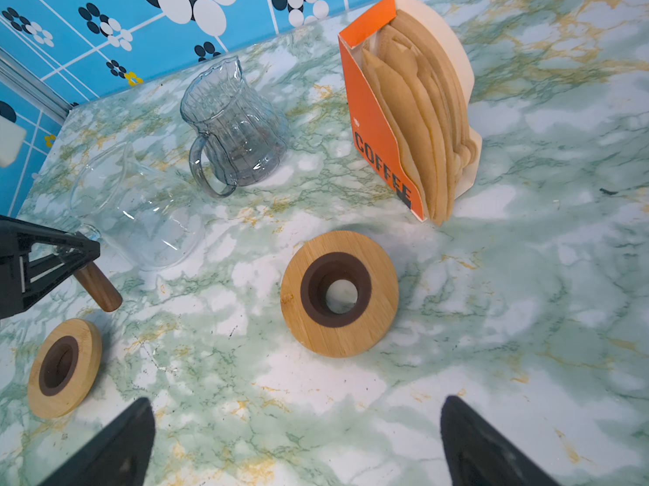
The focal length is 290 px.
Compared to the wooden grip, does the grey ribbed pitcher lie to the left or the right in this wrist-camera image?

right

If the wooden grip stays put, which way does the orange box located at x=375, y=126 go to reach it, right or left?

left

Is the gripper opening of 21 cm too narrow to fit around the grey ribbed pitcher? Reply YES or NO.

NO

